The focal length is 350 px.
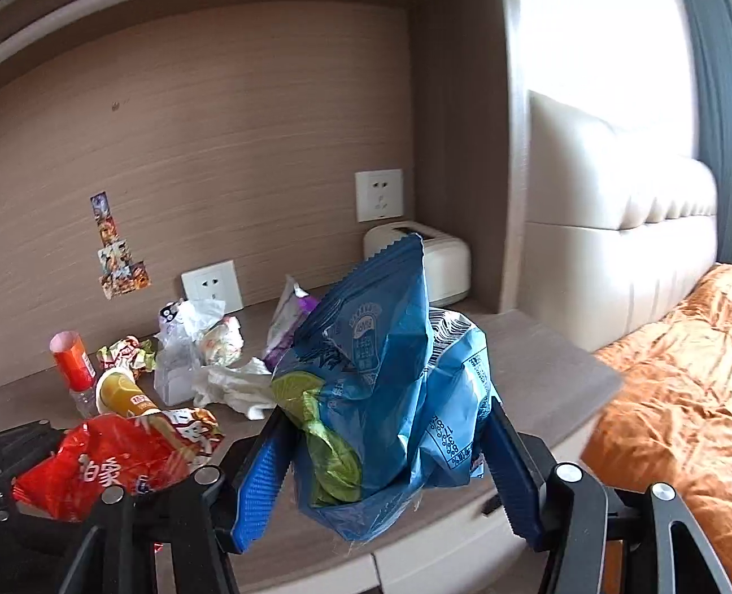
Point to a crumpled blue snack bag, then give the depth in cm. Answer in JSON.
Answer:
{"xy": [383, 357], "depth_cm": 9.1}

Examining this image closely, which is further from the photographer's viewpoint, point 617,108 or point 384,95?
point 617,108

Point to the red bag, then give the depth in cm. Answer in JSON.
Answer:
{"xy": [107, 465], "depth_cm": 10.9}

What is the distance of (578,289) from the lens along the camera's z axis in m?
0.595

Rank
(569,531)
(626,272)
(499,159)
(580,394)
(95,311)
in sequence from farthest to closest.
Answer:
(626,272)
(95,311)
(499,159)
(580,394)
(569,531)

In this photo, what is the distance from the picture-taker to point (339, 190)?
1.789ft

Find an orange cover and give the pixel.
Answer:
[728,391]

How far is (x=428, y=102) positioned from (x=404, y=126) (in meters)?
0.067

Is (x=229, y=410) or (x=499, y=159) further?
(x=499, y=159)

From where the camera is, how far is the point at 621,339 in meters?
0.683

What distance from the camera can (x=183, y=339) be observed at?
0.422 metres

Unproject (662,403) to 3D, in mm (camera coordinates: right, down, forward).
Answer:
(679, 233, 549)

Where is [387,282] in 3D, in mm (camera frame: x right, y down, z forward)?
(6, -4, 96)

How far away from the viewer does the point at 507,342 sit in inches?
16.11

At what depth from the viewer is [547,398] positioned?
1.019 ft

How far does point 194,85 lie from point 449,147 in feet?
1.286

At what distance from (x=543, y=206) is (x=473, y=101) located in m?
0.277

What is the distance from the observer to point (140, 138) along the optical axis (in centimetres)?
38.2

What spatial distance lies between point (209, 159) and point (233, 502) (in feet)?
1.619

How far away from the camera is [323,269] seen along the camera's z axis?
1.927 ft
